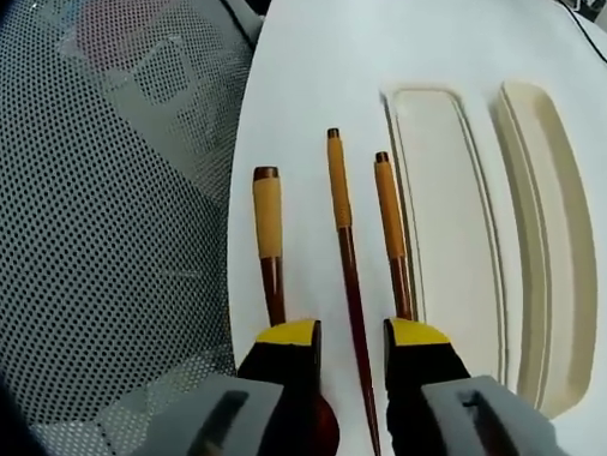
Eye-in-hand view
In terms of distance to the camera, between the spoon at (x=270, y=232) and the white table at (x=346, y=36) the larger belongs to the white table.
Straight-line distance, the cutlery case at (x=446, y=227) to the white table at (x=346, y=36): 7.2 in.
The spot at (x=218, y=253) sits 7.0 in from the camera.
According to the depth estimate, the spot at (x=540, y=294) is 3.7 in from the camera.
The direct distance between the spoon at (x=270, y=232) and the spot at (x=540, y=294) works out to 6.4 in.
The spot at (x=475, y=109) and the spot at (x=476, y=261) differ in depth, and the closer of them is the spot at (x=476, y=261).
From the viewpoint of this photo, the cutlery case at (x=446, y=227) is 4.9 in away.
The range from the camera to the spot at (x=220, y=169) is 7.2 in.
